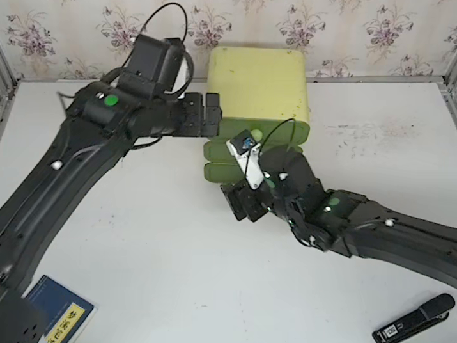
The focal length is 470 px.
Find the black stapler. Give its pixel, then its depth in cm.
(431, 313), 80.6 cm
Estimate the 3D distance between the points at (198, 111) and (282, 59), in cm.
34.4
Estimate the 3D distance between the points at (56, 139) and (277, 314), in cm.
55.7
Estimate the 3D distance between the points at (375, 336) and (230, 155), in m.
0.416
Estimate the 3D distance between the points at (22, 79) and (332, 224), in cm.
96.1
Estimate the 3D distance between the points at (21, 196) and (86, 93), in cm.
13.5
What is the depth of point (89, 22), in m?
1.115
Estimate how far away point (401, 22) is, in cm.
116.1
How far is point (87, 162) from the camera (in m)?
0.492
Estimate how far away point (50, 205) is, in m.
0.464
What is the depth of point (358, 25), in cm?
116.7
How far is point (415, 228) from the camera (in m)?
0.548
